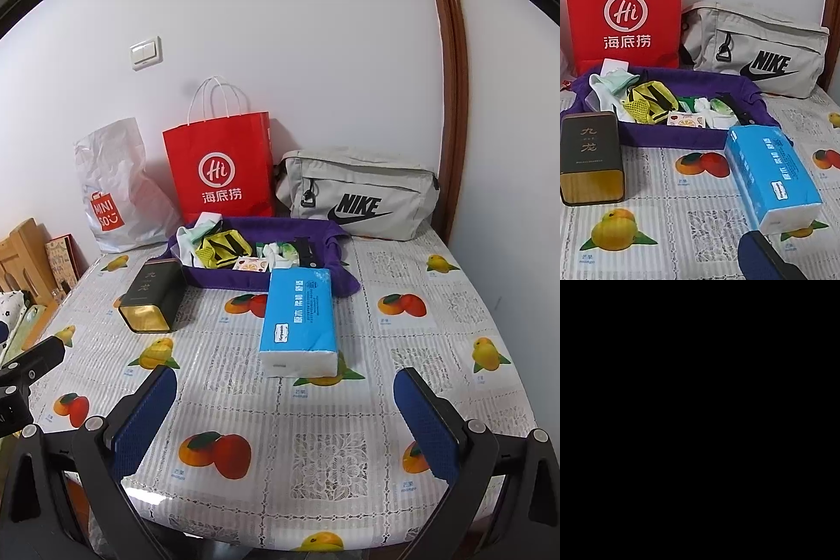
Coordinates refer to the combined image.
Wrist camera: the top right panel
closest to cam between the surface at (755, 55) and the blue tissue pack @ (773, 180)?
the blue tissue pack @ (773, 180)

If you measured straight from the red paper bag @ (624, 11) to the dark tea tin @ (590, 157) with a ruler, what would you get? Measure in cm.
33.6 cm

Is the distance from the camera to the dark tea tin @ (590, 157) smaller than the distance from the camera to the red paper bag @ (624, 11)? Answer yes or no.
yes

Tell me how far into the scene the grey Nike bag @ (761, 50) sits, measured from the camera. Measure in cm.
58.9 cm

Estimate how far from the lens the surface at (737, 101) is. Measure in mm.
586 mm

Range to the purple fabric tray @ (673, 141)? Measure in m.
0.443 m

